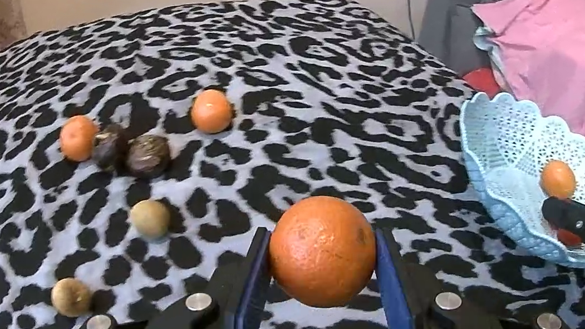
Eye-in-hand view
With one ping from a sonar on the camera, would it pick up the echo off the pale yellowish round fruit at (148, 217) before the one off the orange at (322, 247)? no
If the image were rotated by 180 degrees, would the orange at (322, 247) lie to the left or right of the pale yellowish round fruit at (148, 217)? left
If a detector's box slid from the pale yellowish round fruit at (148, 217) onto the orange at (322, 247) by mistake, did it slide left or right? right
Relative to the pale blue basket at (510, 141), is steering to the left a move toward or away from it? away from
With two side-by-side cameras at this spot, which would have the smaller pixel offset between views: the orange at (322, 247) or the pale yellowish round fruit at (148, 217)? the pale yellowish round fruit
